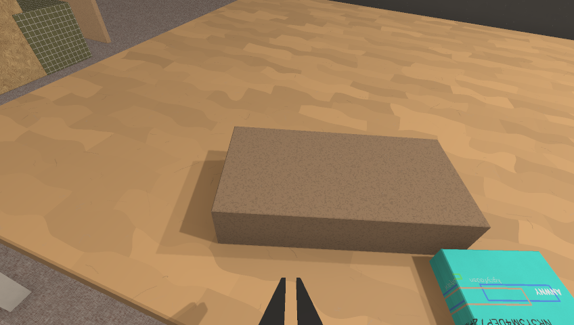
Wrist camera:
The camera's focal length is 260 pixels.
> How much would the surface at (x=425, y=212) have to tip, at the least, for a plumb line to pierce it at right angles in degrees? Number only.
0
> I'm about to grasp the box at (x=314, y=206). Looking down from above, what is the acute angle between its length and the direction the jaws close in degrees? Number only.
1
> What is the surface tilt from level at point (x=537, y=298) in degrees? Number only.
0
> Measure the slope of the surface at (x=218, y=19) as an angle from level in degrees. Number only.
0
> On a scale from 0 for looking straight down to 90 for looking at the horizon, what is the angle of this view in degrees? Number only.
46
